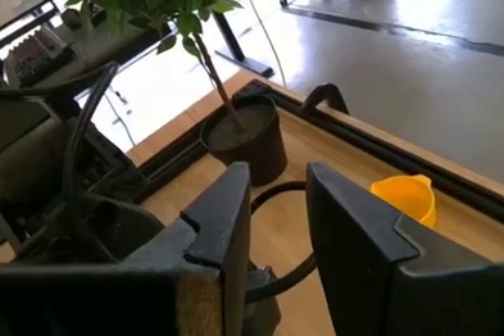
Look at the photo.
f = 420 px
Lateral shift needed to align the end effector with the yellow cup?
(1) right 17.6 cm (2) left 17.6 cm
1
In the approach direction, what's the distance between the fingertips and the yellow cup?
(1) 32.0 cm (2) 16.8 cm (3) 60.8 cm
1
